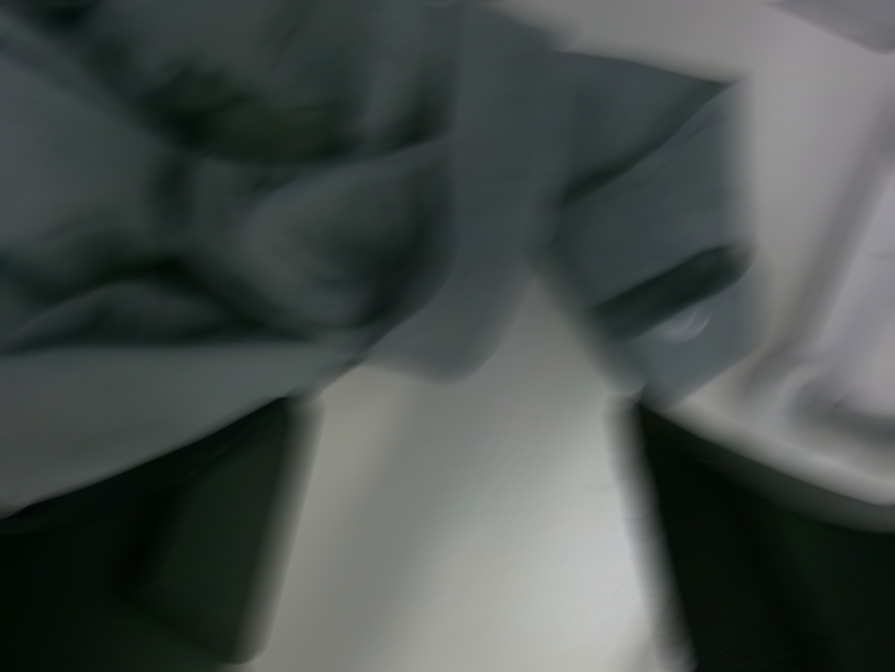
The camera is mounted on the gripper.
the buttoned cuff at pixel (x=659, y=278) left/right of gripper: right
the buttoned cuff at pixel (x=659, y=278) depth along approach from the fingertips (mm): 104
